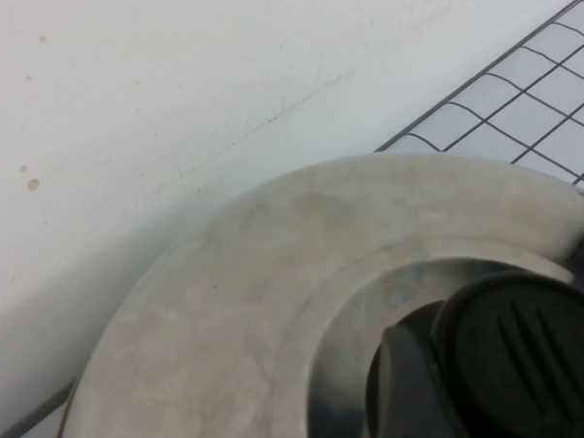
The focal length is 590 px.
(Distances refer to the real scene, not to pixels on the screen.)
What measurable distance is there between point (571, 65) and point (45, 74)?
0.536 m

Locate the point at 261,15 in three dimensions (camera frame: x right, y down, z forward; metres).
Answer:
(-0.016, -0.106, 0.307)

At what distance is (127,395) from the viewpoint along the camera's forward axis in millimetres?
178

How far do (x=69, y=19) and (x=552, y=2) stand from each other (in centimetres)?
53.4

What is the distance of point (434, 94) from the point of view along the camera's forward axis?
532 mm

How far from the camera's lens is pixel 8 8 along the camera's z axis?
0.215 metres

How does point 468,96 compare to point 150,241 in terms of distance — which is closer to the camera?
point 150,241

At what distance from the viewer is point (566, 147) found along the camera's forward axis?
20.66 inches

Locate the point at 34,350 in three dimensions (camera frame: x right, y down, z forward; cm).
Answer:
(-14.6, 7.5, 33.4)

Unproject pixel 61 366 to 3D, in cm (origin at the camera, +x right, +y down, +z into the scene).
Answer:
(-13.9, 8.9, 35.5)

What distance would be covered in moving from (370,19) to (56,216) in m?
0.228

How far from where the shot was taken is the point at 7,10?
21.6 cm

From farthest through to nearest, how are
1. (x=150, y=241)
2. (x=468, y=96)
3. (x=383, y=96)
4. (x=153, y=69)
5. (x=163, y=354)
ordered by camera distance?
1. (x=468, y=96)
2. (x=383, y=96)
3. (x=150, y=241)
4. (x=153, y=69)
5. (x=163, y=354)

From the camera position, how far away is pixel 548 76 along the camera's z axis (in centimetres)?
59.5

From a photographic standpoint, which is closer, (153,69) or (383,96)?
(153,69)

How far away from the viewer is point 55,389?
1.154 ft

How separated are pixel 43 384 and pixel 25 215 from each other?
12.6 centimetres

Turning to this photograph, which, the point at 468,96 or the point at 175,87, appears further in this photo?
the point at 468,96

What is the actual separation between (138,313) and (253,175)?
7.95 inches

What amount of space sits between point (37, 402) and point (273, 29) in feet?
0.831

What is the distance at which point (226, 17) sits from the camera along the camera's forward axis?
11.48 inches

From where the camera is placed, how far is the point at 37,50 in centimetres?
23.3

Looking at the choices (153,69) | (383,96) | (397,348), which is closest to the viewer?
(397,348)
